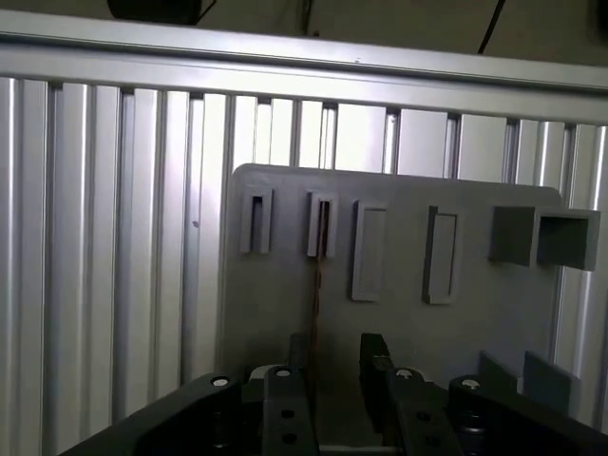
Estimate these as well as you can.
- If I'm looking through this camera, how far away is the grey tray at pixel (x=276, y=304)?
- 0.222 m.
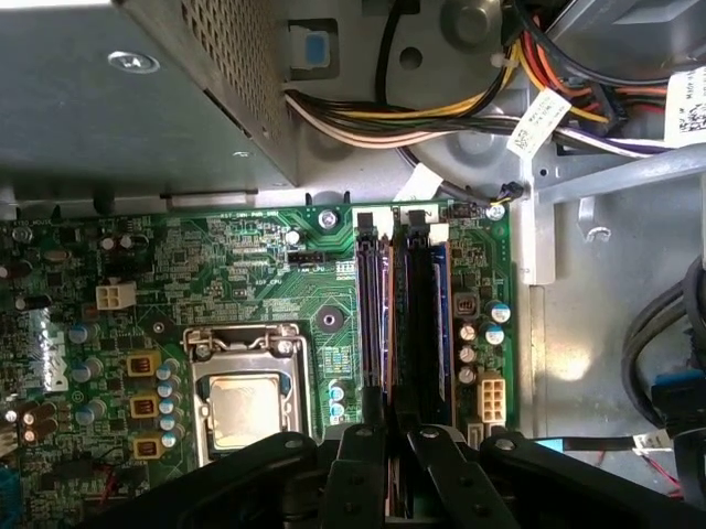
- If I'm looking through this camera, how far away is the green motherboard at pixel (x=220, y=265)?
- 0.189 m.
